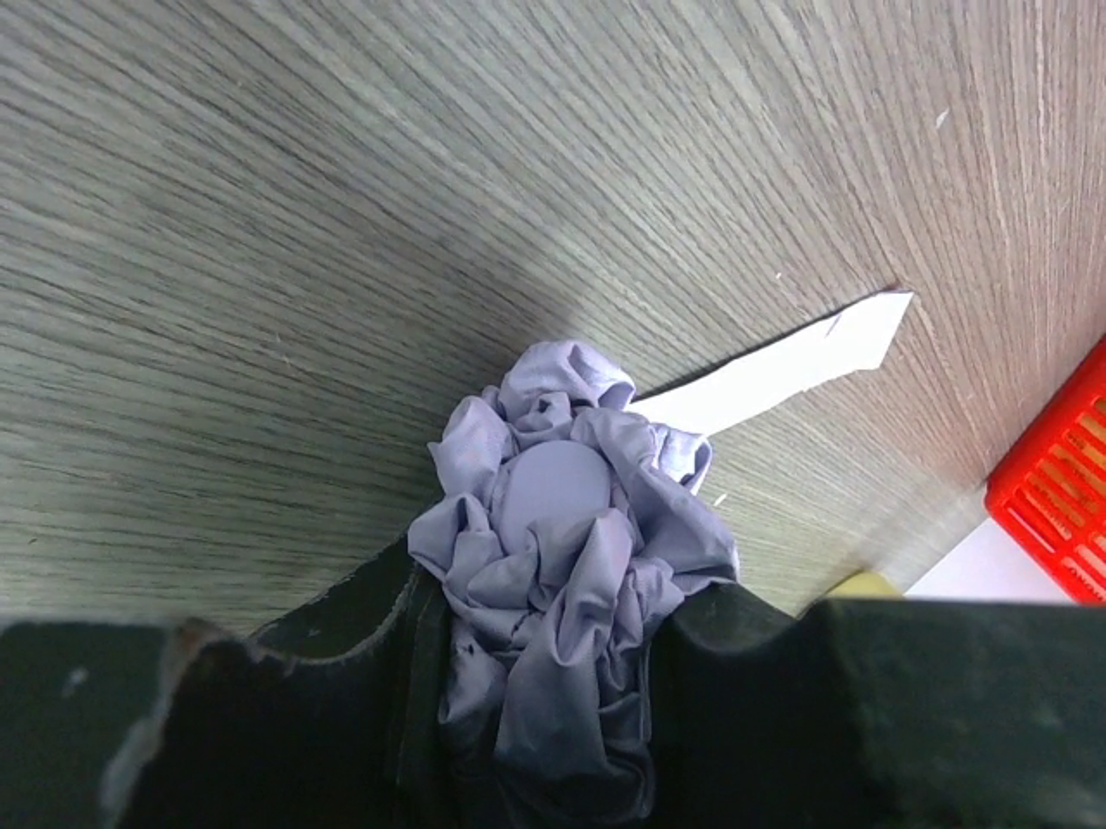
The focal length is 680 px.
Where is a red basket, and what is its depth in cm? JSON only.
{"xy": [1046, 491], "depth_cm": 44.8}
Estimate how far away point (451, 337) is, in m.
0.121
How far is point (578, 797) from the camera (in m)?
0.087
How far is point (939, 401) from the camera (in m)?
0.302
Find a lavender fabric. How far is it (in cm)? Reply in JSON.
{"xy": [571, 534], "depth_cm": 9.3}
